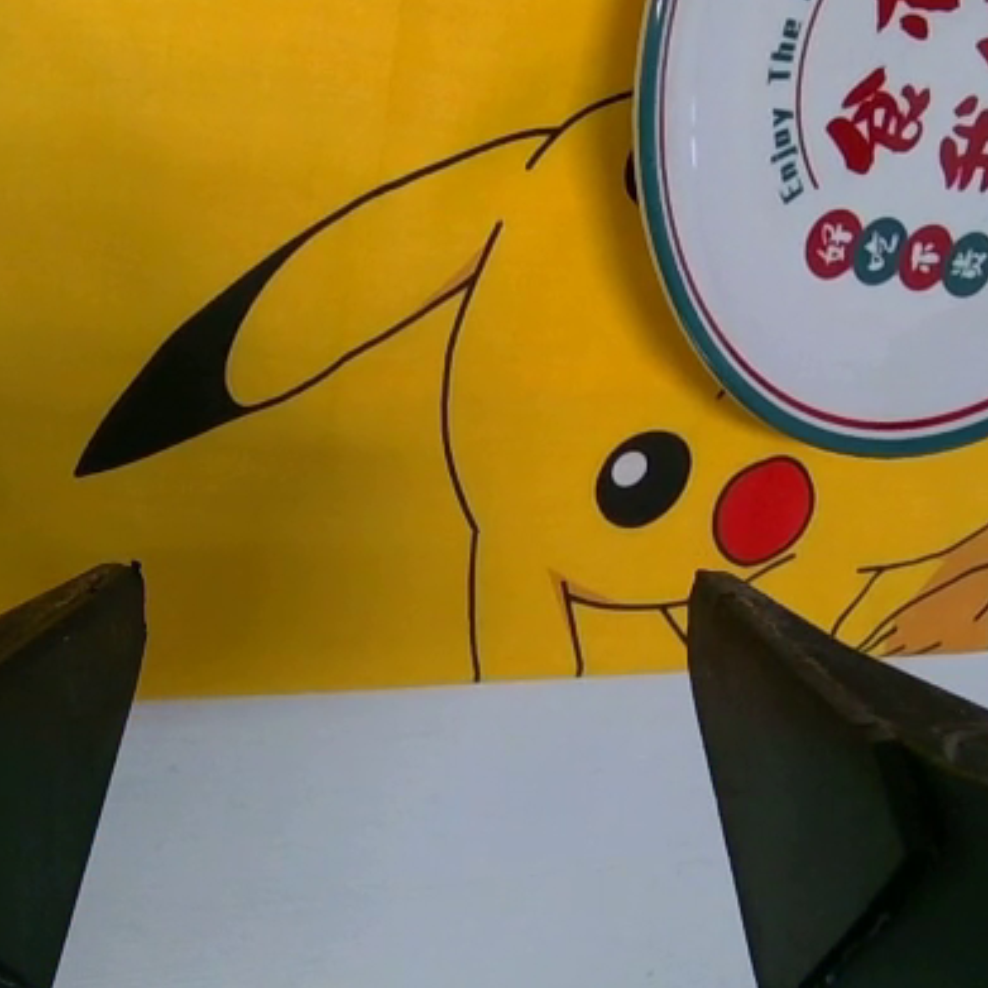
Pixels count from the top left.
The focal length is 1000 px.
Query: how far left-right is the plate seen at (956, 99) relative to the hand
a: 13.9 centimeters to the left
b: 13.9 centimeters to the right
Result: b
Query: Forward gap along the gripper's pointing direction between gripper tips and the plate?
a: 16.2 centimeters
b: 27.6 centimeters
Result: a
